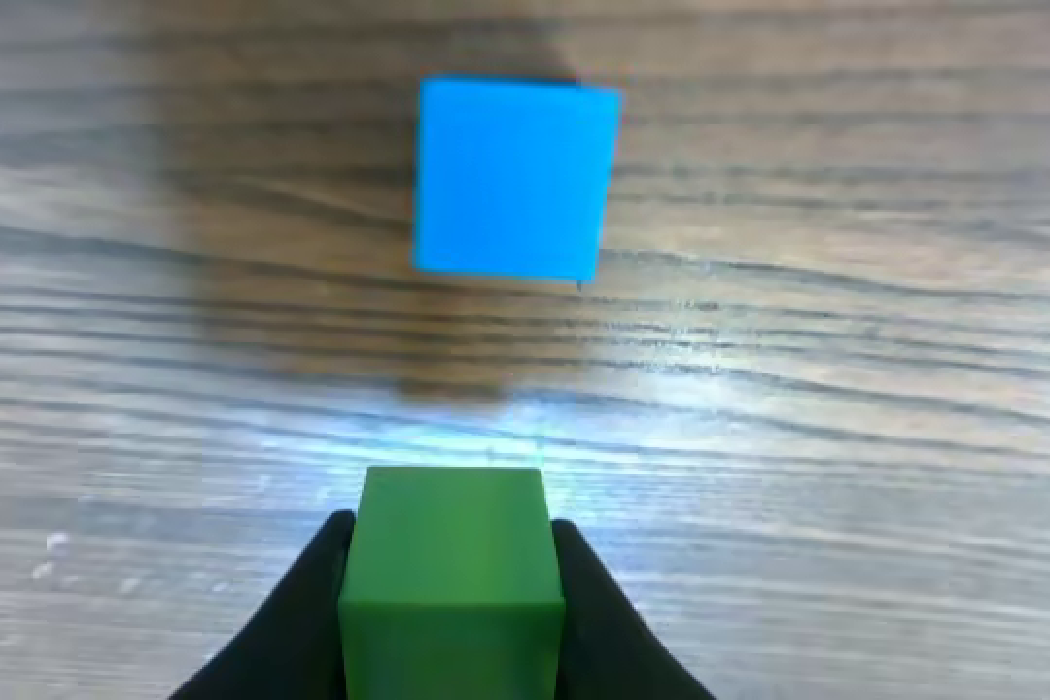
**Set the gripper width for the blue cube at (514,177): how wide is it (mm)? Roughly is fine.**
24

**Say how far the green cube at (452,601) is from the table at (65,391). In mm, please. Roughly is fine.**
91

**Camera-to-green cube at (452,601) range (mm)? Roughly is fine.**
74

